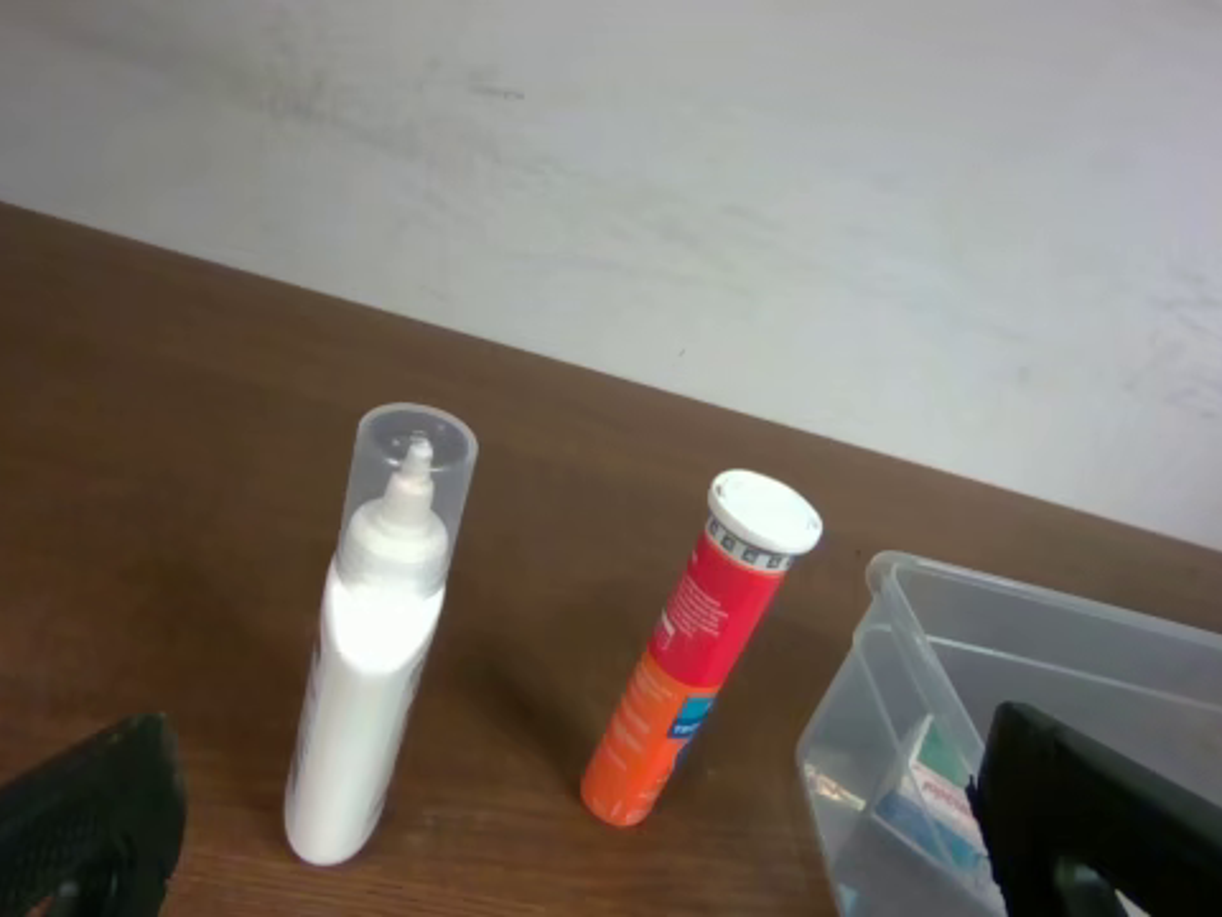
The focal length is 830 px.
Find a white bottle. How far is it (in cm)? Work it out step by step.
Location: (418, 447)
Edge pixels: (322, 625), (426, 647)
Span in the image = sqrt((426 - 322)^2 + (647 - 625)^2) = 106 px
Physical span ≈ 2.6 cm
Distance = focal length * physical span / span in the image = 830 * 2.6 / 106 = 20.4 cm
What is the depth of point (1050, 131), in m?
0.562
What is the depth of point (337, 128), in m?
0.543
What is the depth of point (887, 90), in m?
0.545
